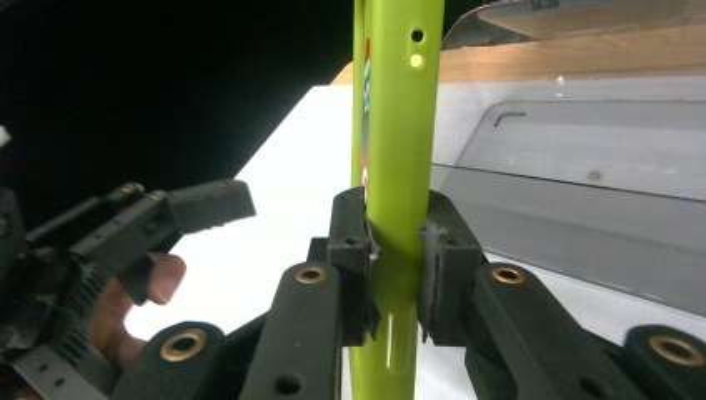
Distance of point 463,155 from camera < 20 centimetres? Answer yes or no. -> no
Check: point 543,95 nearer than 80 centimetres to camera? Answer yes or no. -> yes
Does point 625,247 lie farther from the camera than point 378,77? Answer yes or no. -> yes
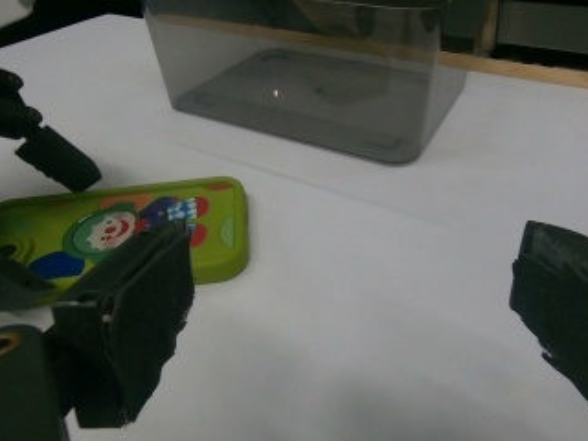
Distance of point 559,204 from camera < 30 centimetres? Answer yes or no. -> yes
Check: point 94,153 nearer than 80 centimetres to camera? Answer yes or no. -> yes
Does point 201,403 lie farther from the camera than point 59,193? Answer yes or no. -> no
